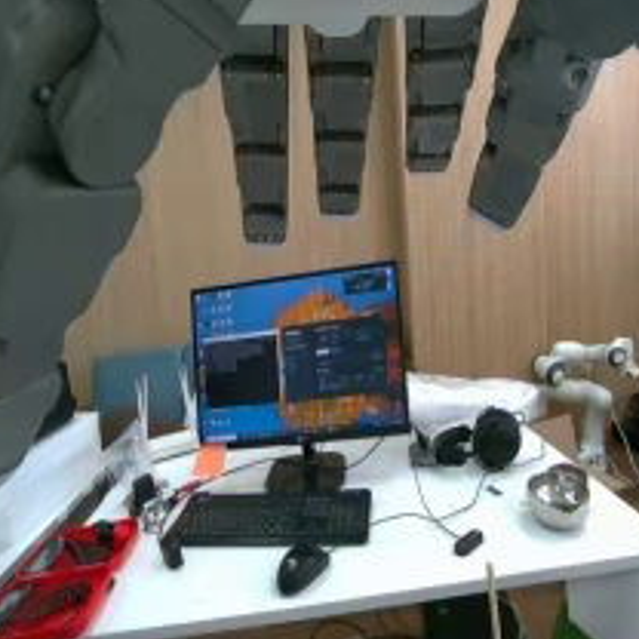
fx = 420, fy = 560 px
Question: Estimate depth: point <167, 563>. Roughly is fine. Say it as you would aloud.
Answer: eighty-three centimetres

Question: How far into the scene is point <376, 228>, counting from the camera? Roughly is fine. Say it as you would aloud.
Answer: two hundred seventy-five centimetres

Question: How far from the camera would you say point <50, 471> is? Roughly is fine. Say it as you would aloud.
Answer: one hundred eleven centimetres

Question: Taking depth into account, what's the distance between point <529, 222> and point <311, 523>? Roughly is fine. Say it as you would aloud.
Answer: two hundred twenty-two centimetres

